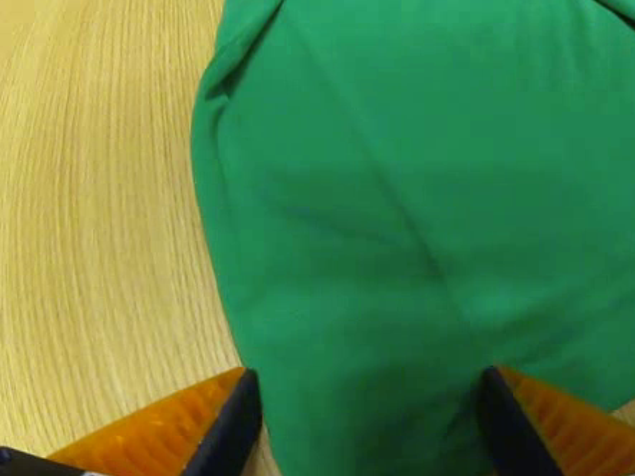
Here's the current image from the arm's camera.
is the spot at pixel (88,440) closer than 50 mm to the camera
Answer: No
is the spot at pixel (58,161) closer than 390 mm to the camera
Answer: Yes
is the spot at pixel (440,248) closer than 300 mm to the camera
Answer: Yes
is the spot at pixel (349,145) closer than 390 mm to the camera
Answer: Yes
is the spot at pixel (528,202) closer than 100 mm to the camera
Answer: No
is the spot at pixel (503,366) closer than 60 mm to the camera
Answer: No
